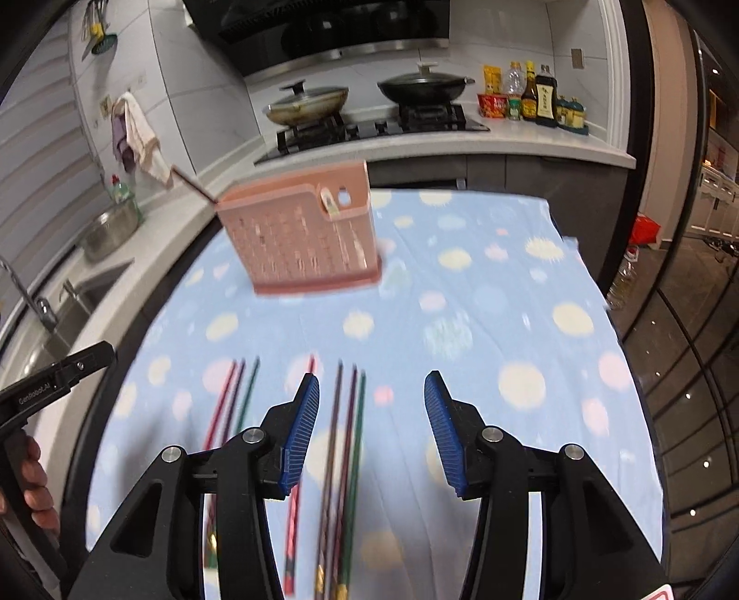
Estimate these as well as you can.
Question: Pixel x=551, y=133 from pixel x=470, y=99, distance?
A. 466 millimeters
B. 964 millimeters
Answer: A

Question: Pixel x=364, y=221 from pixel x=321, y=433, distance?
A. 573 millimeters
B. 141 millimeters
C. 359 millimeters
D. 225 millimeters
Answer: D

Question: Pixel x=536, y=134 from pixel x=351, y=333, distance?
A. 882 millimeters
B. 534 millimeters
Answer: A

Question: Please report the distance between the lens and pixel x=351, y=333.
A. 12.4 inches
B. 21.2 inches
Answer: A

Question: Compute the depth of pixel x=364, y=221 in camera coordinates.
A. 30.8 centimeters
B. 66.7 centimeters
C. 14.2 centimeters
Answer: A

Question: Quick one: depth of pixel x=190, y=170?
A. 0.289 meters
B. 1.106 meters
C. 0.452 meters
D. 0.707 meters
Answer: D

